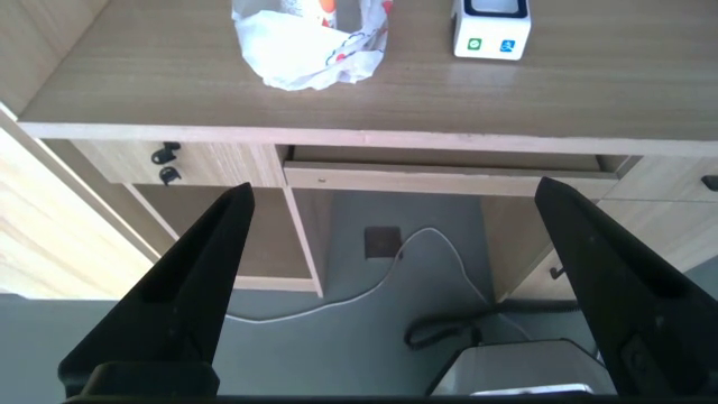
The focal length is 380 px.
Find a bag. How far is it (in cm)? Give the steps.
Pixel: (302, 40)
Edge pixels: (239, 45), (386, 45)
Span in the image = 386 − 239 = 147 px
Physical span ≈ 19.5 cm
Distance from the camera = focal length × physical span ÷ span in the image = 380 × 19.5 ÷ 147 = 50.4 cm
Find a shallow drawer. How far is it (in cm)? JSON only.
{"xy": [449, 177], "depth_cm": 56.5}
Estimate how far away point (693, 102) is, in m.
0.487
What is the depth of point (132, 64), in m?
0.547
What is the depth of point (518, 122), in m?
0.471
